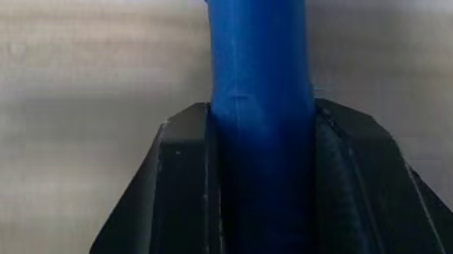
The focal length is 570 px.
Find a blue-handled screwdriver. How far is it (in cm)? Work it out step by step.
Location: (257, 82)
Edges: (210, 114), (313, 111)
Apparent size = √((313 − 210)² + (114 − 111)²) = 103 px
Physical size ≈ 1.6 cm
Depth = focal length × physical size ÷ apparent size = 570 × 1.6 ÷ 103 = 8.9 cm
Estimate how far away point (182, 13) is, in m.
0.114
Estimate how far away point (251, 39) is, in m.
0.090
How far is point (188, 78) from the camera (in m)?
0.111
